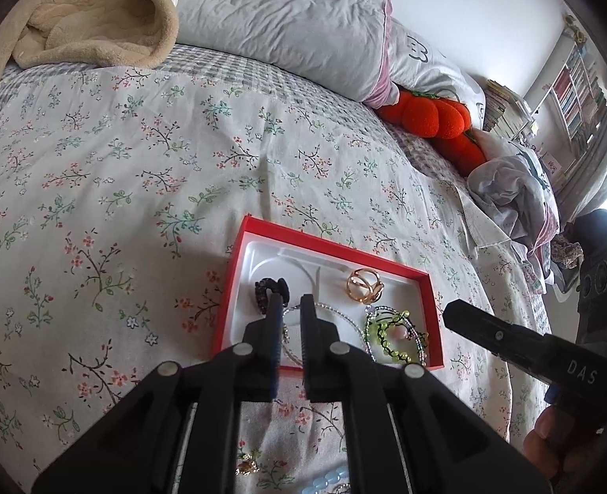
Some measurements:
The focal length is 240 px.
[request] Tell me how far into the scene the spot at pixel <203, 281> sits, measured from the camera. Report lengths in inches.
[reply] 6.9 inches
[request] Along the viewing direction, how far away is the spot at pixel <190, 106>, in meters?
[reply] 0.261 meters
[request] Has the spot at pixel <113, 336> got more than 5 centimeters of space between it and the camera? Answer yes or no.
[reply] yes
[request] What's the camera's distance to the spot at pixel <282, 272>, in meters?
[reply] 0.171 meters
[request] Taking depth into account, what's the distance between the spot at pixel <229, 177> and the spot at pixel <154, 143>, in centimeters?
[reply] 11.3 centimeters
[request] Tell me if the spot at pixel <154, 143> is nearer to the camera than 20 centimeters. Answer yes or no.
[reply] no
